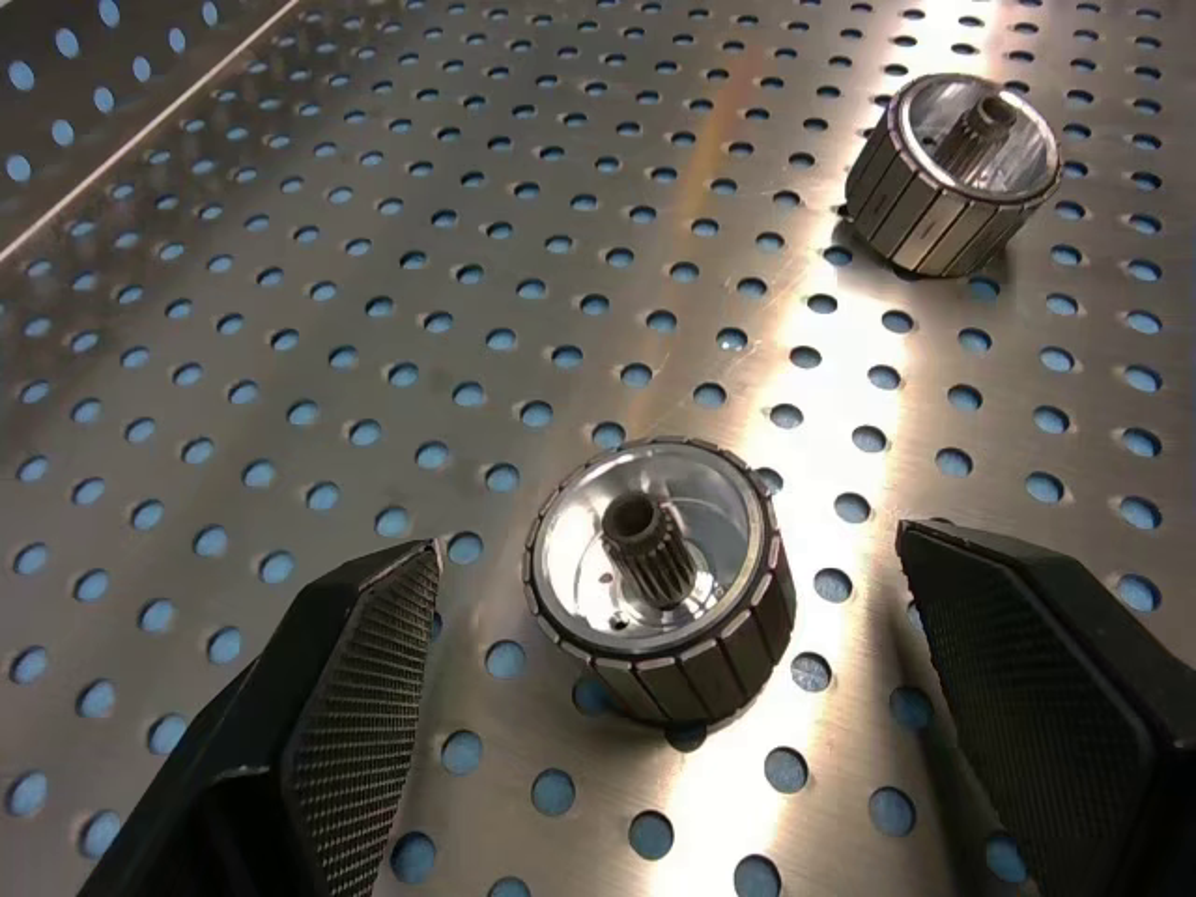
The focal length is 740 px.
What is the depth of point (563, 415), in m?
0.141
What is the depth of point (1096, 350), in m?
0.142
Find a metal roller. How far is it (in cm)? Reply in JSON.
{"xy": [957, 163], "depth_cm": 14.6}
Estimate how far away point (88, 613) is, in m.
0.124
